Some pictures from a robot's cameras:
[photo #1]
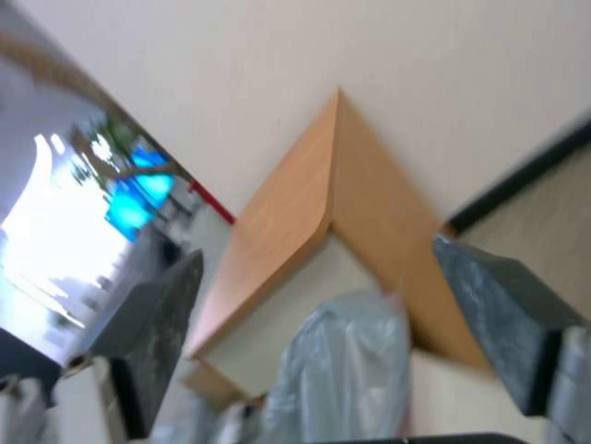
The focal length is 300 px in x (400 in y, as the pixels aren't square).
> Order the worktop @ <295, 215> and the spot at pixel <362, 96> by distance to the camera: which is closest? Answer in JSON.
{"answer": "worktop @ <295, 215>"}
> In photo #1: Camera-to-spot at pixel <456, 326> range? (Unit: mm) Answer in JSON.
{"answer_mm": 508}
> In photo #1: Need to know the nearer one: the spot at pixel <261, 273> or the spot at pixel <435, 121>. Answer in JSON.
{"answer": "spot at pixel <261, 273>"}
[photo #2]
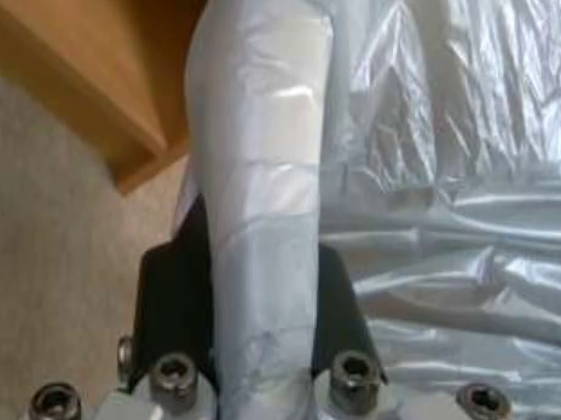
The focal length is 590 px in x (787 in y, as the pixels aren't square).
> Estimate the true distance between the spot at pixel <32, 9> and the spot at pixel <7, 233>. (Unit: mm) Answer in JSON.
{"answer_mm": 119}
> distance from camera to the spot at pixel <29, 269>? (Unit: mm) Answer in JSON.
{"answer_mm": 399}
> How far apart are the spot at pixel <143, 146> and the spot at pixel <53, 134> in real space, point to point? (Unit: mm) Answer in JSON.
{"answer_mm": 70}
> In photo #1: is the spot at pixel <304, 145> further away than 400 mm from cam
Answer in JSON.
{"answer": true}
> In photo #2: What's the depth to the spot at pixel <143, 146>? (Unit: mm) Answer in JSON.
{"answer_mm": 450}
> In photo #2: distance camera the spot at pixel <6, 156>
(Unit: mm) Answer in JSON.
{"answer_mm": 403}
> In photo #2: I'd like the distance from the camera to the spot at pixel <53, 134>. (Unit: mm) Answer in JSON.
{"answer_mm": 437}
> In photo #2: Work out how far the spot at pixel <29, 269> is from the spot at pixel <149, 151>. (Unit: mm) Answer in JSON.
{"answer_mm": 115}
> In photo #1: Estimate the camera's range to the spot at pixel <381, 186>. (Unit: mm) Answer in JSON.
{"answer_mm": 535}
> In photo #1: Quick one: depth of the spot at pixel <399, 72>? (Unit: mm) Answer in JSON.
{"answer_mm": 604}
